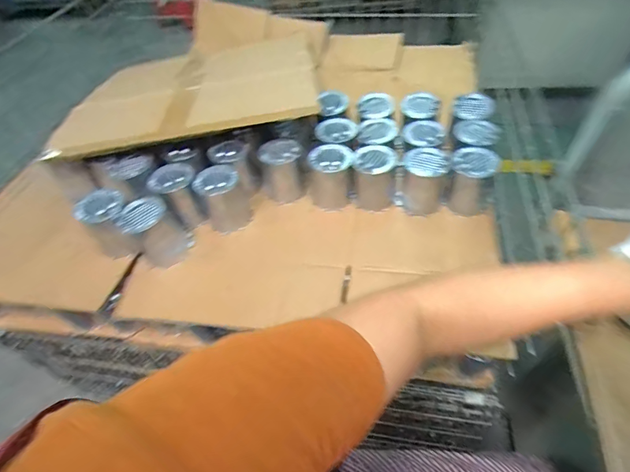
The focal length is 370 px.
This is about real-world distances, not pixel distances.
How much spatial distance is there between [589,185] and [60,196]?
1.064 metres

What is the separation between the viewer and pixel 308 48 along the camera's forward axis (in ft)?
3.313

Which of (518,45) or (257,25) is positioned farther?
(518,45)

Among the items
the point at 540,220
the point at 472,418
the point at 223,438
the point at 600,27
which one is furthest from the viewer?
the point at 600,27

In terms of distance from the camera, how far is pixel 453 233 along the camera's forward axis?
28.88 inches

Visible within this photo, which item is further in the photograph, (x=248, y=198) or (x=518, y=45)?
(x=518, y=45)

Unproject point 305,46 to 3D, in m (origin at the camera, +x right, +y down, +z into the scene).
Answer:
(-0.023, -0.515, 1.003)

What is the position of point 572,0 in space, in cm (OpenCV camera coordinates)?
(109.0, -99.5, 148.7)

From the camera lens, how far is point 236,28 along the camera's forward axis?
3.595 feet

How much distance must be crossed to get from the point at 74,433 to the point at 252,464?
73 mm

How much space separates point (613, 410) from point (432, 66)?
3.168 ft

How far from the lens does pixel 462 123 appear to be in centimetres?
78.3

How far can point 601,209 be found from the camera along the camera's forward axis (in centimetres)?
55.9

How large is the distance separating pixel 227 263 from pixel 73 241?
0.512 m

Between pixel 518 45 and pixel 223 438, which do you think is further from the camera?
pixel 518 45

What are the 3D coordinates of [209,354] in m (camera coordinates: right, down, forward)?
(-0.057, 0.065, 0.205)

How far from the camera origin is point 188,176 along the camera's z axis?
0.750 metres

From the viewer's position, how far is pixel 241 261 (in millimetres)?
704

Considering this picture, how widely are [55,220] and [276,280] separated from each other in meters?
0.599

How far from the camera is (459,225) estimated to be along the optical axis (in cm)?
73.8

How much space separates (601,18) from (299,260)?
71.42 inches

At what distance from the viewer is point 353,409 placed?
0.696 ft

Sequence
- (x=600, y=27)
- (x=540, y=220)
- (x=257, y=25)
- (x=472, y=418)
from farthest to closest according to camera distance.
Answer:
1. (x=600, y=27)
2. (x=257, y=25)
3. (x=472, y=418)
4. (x=540, y=220)
